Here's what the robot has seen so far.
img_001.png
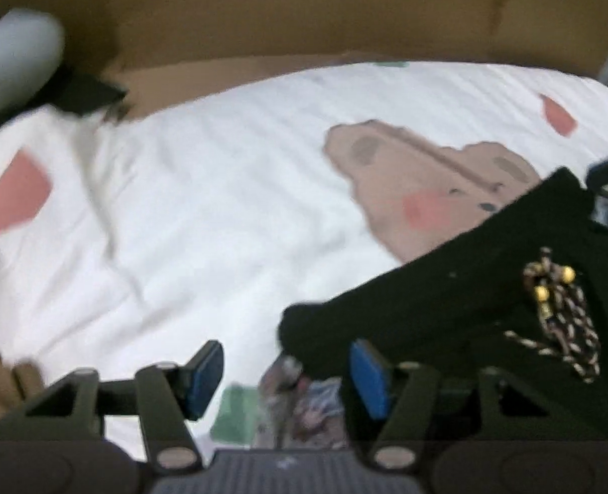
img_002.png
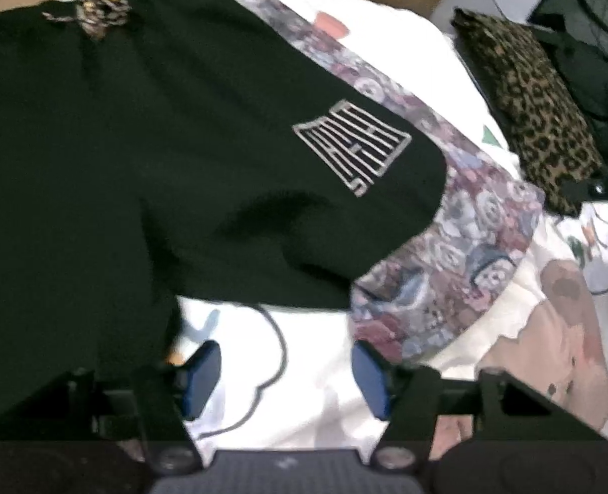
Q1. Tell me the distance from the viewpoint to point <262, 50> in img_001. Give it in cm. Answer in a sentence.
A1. Its depth is about 45.4 cm.

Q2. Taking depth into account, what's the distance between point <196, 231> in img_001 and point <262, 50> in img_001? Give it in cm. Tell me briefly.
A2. About 32.2 cm.

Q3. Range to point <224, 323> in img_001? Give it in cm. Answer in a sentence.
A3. It's about 22.5 cm away.

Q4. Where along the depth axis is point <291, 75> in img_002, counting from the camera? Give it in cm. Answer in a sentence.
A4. That's 32.6 cm.

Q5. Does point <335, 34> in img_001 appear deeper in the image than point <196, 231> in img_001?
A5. yes

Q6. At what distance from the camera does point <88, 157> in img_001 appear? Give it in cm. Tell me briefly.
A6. Approximately 26.8 cm.

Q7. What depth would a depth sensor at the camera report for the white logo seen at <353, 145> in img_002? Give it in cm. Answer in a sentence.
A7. That's 30.0 cm.

